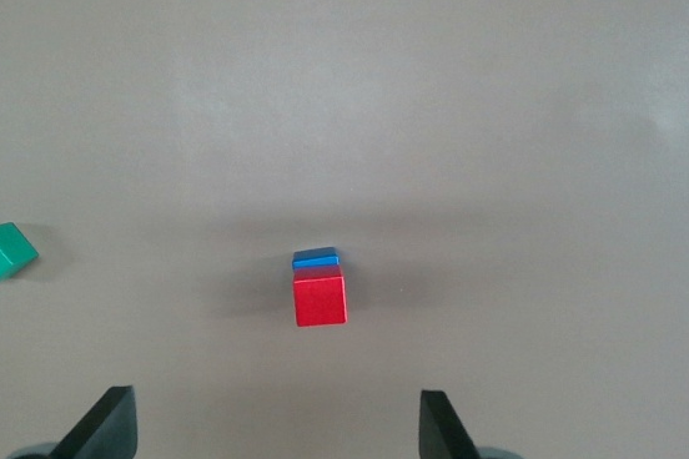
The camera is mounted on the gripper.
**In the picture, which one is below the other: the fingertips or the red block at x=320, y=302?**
The fingertips

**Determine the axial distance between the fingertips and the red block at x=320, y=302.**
30.5 cm

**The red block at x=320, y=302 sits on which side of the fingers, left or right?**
Right

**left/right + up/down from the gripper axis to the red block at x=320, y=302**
Right by 2.0 cm / down by 5.3 cm

